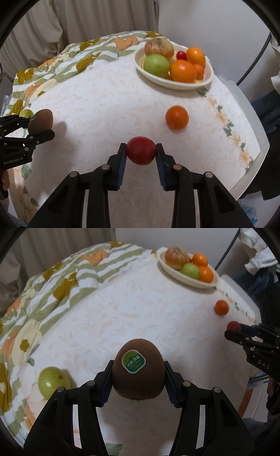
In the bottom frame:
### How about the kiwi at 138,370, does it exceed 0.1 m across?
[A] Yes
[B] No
B

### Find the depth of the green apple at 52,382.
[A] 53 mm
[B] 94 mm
B

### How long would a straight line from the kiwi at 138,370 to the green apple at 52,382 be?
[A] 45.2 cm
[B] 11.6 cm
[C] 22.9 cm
B

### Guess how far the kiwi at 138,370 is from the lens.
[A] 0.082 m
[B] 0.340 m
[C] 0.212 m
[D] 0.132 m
A

